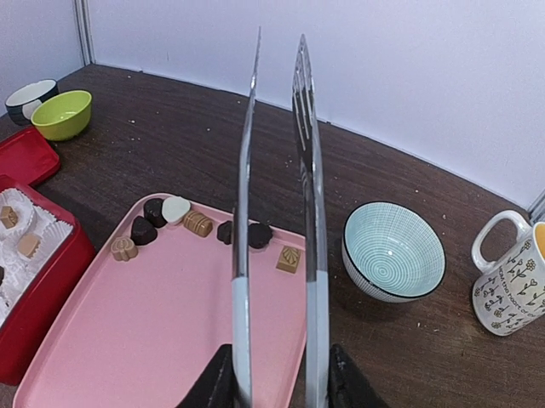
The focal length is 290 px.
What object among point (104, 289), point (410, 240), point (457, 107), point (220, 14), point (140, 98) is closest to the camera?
point (104, 289)

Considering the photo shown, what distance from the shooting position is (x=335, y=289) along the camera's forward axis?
284mm

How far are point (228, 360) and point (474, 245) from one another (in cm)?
33.9

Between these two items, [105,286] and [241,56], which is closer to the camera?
[105,286]

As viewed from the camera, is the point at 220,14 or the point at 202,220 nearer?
the point at 202,220

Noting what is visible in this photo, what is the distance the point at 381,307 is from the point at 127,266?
265 millimetres

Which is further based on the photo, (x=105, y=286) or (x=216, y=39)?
(x=216, y=39)

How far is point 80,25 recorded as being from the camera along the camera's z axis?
56.0 centimetres

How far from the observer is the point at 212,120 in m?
0.468

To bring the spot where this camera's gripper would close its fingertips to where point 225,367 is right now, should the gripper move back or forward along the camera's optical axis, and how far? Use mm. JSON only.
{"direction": "back", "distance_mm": 18}

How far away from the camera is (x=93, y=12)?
0.545m

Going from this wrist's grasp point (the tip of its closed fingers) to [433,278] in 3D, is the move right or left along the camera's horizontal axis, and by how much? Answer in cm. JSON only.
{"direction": "right", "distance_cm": 15.1}

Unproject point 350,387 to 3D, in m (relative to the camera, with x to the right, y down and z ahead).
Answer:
(0.019, 0.048, 0.063)

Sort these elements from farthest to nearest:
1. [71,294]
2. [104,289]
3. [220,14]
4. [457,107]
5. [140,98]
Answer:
[140,98] > [220,14] > [457,107] > [104,289] > [71,294]

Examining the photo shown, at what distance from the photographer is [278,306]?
10.28 inches

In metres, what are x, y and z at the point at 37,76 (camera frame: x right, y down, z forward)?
(-0.619, -0.326, 0.520)

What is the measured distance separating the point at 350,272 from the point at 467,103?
384mm

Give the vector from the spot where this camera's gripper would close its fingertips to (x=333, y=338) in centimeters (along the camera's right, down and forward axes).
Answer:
(5.1, 7.3, 15.4)

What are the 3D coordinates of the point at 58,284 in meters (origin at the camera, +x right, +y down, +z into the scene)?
(-0.201, 0.076, 0.206)

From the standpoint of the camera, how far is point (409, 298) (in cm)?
22.0

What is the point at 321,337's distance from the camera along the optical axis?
7.4 cm

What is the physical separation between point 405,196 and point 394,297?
21.6cm

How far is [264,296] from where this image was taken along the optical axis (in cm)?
26.7

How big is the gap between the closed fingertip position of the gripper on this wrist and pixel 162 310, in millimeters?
189

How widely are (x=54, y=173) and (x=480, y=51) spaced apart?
68.4cm

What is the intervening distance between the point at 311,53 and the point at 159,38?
1.162 ft

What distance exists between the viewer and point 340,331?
0.828 feet
